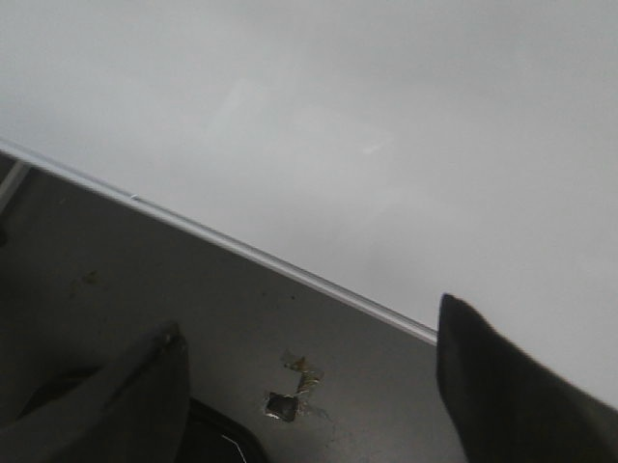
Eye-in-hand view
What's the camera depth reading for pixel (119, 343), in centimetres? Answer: 107.9
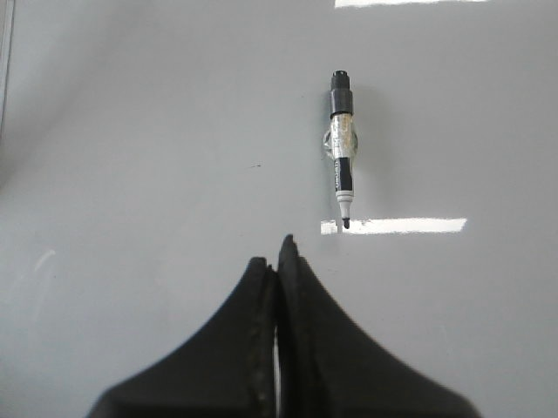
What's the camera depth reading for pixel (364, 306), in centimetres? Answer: 35.5
